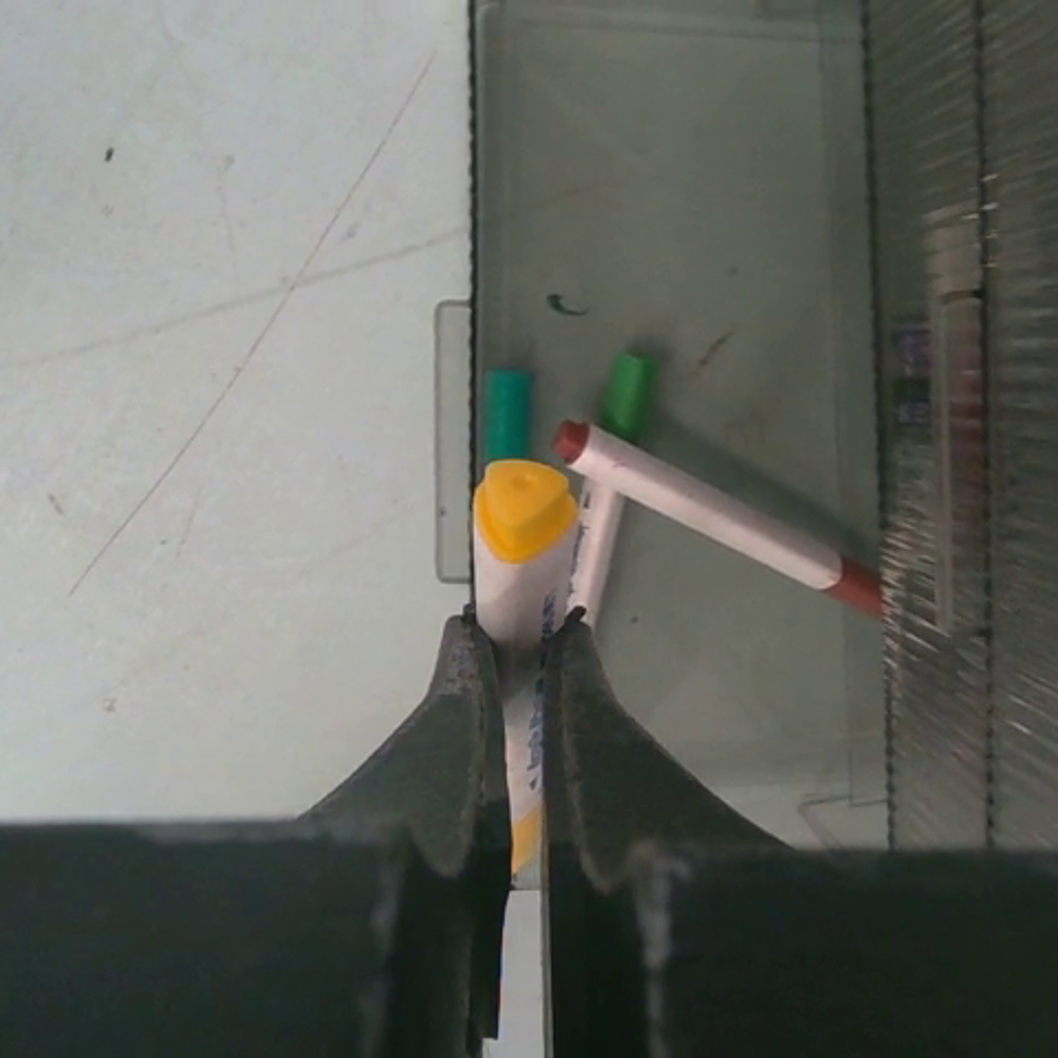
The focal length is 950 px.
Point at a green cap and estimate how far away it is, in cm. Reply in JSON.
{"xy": [635, 369], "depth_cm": 26.9}
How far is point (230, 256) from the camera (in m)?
0.27
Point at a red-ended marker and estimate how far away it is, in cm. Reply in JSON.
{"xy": [609, 461], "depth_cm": 25.6}
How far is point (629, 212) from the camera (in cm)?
27.7
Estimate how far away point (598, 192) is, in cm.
27.6
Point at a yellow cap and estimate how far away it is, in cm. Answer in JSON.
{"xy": [525, 508], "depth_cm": 11.3}
